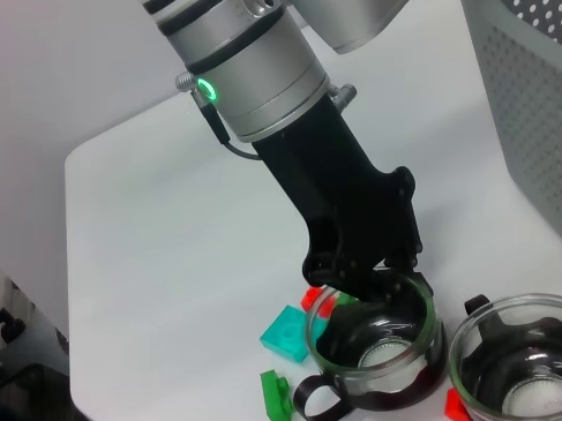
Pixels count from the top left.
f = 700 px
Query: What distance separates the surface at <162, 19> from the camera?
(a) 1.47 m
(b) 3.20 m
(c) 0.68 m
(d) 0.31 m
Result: d
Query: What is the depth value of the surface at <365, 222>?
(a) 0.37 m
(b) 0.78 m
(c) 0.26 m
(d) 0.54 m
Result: a
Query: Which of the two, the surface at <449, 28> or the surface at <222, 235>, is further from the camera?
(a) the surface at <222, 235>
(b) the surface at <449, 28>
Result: b
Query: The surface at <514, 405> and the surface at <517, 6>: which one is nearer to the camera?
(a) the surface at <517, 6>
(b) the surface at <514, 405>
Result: b
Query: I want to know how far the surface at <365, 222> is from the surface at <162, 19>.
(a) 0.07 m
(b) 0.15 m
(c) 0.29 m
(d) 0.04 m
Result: b
